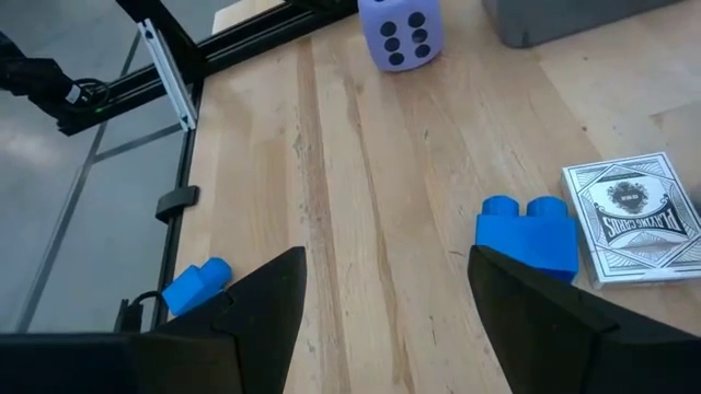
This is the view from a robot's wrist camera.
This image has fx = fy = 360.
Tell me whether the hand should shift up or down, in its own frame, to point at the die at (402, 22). up
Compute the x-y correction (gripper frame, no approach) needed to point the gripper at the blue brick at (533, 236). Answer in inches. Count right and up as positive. (4.5, -2.1)
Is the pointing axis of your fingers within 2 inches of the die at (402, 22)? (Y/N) N
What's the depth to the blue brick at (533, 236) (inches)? 9.5
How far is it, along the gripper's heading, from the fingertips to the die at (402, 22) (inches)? 11.8
